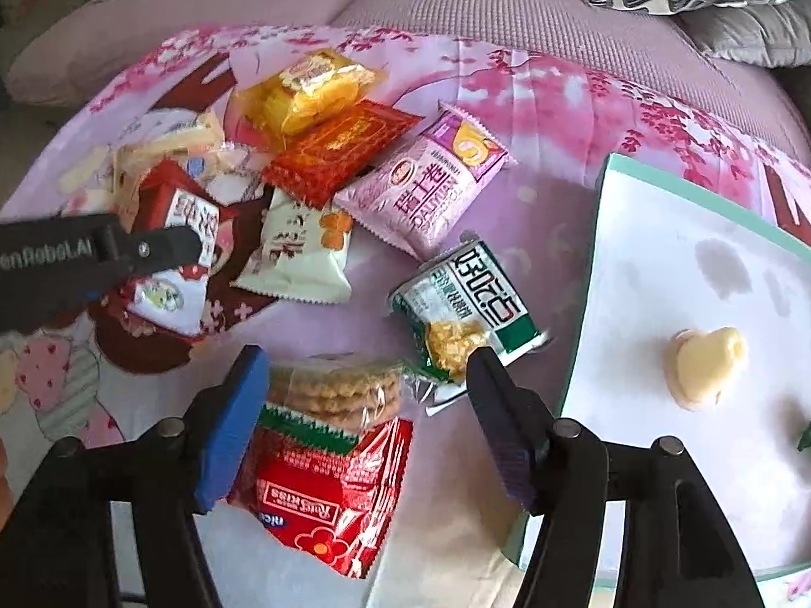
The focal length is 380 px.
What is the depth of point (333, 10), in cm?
50.5
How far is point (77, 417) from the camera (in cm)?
17.8
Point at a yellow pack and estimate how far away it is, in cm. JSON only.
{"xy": [311, 88], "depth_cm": 25.9}
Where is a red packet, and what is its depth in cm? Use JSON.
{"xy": [333, 491], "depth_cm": 12.0}
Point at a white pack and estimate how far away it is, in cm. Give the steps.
Location: (298, 248)
Edge pixels: (288, 300), (319, 209)
Size in pixels = sqrt((319 - 288)**2 + (300 - 209)**2) = 96 px
Physical size ~ 5.6 cm
Depth = focal length * physical size / size in pixels = 380 * 5.6 / 96 = 22.2 cm
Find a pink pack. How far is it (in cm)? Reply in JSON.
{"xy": [429, 185], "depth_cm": 20.3}
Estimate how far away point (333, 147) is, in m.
0.252
